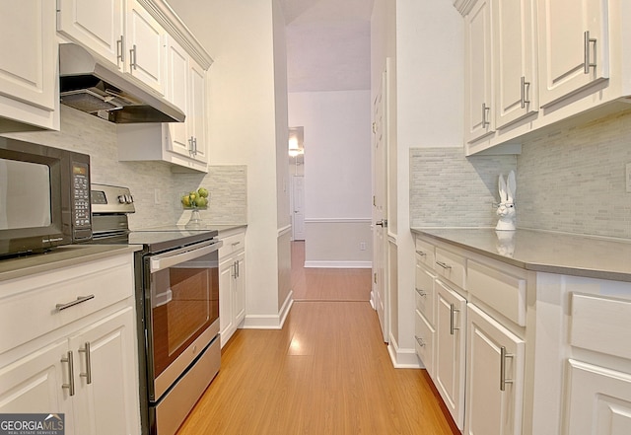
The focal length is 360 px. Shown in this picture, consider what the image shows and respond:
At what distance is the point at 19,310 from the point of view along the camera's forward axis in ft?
2.97

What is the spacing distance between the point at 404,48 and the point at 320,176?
389cm

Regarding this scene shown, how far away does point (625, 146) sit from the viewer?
1405 millimetres

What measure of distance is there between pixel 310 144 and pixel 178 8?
3.24 meters

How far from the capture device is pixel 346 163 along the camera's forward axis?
6.04 m

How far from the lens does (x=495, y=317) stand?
1175 mm

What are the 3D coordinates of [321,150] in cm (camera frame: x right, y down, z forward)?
(11, -113, 606)

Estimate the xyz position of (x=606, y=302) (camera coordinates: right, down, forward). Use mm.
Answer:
(670, 195, 824)

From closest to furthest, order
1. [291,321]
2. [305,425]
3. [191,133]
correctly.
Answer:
[305,425], [191,133], [291,321]

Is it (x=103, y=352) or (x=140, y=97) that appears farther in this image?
(x=140, y=97)

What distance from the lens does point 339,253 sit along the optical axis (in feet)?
20.0

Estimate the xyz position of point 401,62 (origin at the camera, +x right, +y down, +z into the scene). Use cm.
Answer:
(54, -97, 224)

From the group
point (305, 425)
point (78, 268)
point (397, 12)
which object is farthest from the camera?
point (397, 12)

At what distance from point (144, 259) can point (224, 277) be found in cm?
115

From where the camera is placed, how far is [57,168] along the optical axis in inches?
46.9

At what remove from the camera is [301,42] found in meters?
4.29

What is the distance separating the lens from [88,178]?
1.34 meters

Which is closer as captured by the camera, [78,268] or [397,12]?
[78,268]

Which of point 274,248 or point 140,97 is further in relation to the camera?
point 274,248

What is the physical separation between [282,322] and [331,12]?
3.03 m

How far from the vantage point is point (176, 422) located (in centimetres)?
162

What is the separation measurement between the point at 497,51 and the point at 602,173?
0.76 metres

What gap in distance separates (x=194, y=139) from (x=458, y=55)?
6.33 feet
